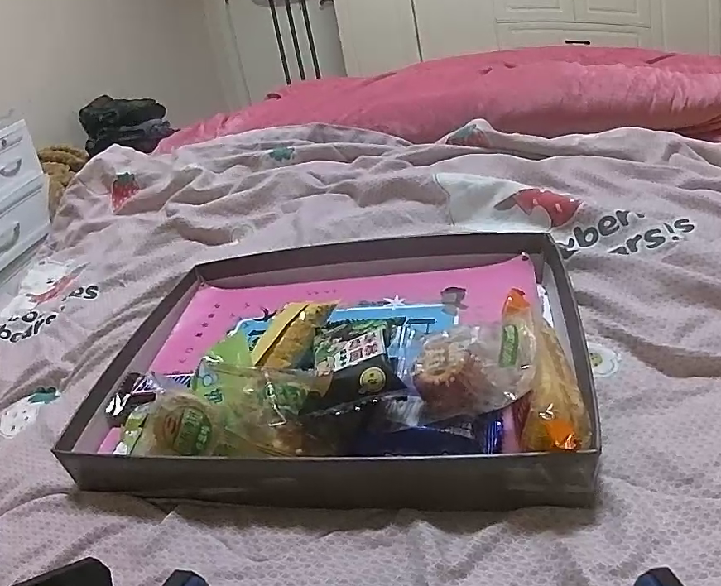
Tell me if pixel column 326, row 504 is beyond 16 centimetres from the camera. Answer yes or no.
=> Yes
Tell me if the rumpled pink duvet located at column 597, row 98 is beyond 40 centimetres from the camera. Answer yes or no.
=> Yes
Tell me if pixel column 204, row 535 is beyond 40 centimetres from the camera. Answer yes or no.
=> No
